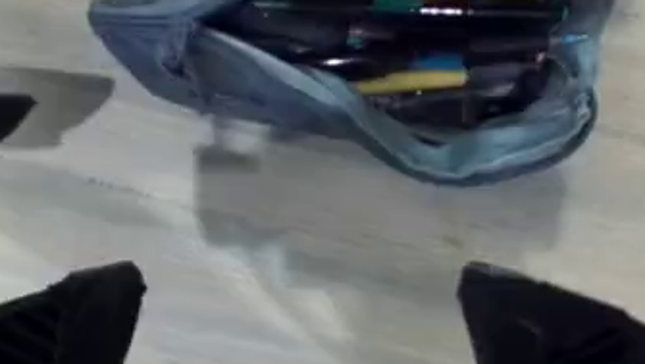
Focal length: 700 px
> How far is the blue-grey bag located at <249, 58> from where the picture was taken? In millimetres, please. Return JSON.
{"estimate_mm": 288}
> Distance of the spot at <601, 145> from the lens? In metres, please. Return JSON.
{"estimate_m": 0.375}
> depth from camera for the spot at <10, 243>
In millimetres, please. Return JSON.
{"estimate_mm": 397}
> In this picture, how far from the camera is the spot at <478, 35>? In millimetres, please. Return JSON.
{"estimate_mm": 329}
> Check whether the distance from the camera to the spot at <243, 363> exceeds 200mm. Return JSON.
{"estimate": true}
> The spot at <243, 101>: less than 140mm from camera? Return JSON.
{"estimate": false}
